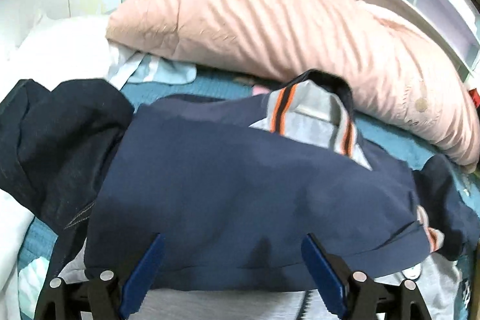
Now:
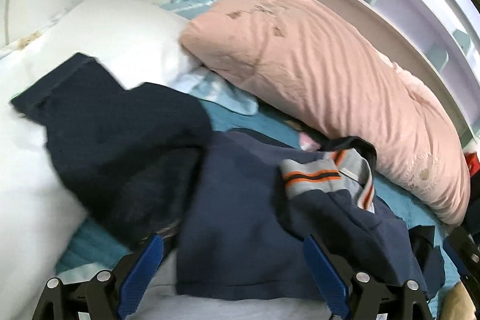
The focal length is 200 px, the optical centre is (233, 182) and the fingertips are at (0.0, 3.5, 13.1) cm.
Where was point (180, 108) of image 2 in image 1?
[85, 92]
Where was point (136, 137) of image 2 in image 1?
[44, 131]
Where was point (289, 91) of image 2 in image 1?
[219, 43]
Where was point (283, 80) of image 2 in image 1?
[208, 34]
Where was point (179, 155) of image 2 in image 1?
[100, 138]
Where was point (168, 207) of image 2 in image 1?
[87, 190]
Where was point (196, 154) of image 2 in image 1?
[114, 132]
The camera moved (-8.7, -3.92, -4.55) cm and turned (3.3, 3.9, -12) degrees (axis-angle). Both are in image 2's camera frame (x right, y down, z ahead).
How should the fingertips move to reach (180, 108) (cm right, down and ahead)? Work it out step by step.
Match in image 1: (85, 92)
Lens distortion: too large to triangulate
Depth ≈ 18.9 cm
Right of the camera ≈ -5.5 cm
Down from the camera ≈ -7.6 cm
Offset = (right, down, depth) - fingertips = (-5.5, -7.6, 18.9) - (0.0, 3.5, 13.1) = (-5.5, -11.1, 5.8) cm
Is that point where the fingertips would close? no
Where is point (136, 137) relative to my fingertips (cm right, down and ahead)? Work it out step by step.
Match in image 1: (44, 131)
Lens distortion: too large to triangulate
Depth ≈ 16.0 cm
Right of the camera ≈ -8.7 cm
Down from the camera ≈ -4.0 cm
Offset = (right, down, depth) - fingertips = (-8.7, -4.0, 16.0) - (0.0, 3.5, 13.1) = (-8.7, -7.5, 2.9) cm
Is that point where the fingertips would close? no
